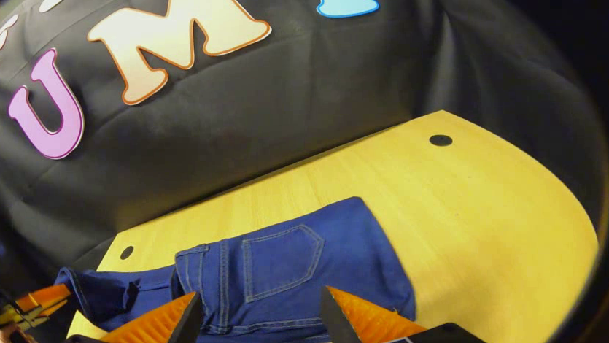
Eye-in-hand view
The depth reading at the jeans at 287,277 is 27.1 centimetres.
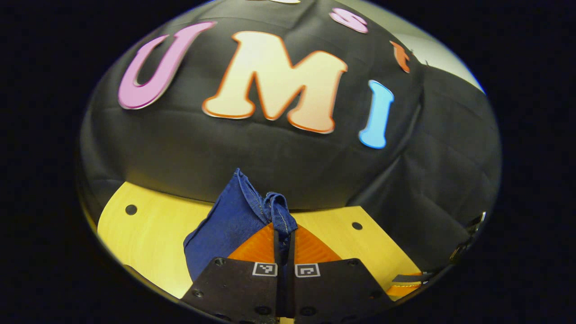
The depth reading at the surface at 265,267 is 6.0 centimetres.
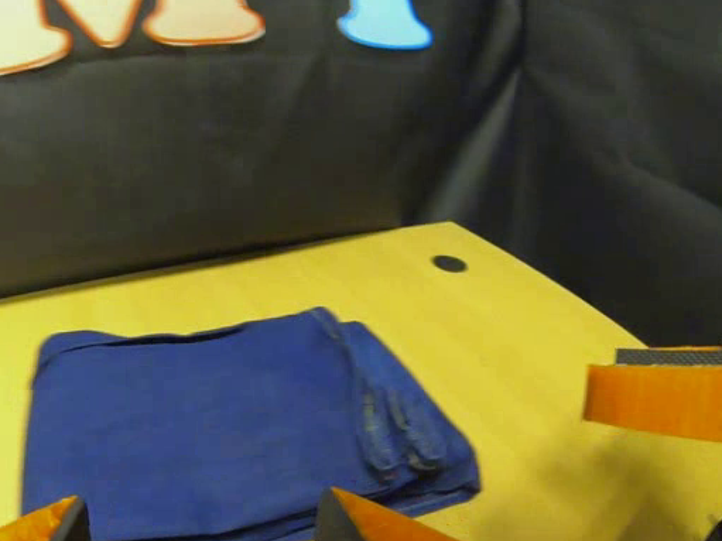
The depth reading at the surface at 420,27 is 53.3 centimetres.
